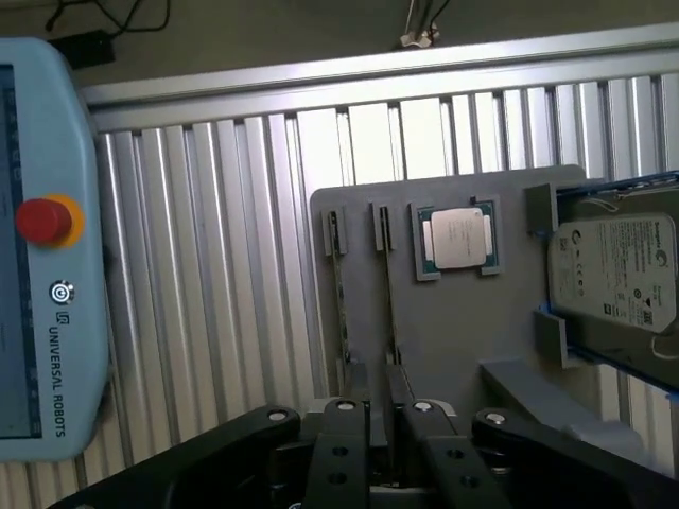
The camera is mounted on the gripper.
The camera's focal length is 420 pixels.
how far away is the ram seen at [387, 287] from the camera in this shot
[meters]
The ram seen at [387, 287] is at a depth of 0.315 meters.
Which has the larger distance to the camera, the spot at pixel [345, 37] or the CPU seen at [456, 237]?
As for the spot at pixel [345, 37] and the CPU seen at [456, 237], the farther away is the spot at pixel [345, 37].
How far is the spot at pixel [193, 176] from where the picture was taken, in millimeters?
The depth of the spot at pixel [193, 176] is 326 millimeters.
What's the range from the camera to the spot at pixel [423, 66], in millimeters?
From the viewpoint of this photo, the spot at pixel [423, 66] is 314 millimeters away.
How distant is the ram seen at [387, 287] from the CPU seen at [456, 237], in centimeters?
The 3D distance between the CPU seen at [456, 237] and the ram seen at [387, 287] comes to 6.3 centimeters.
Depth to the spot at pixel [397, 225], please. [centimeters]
The estimated depth of the spot at pixel [397, 225] from the camera is 31.3 centimeters.
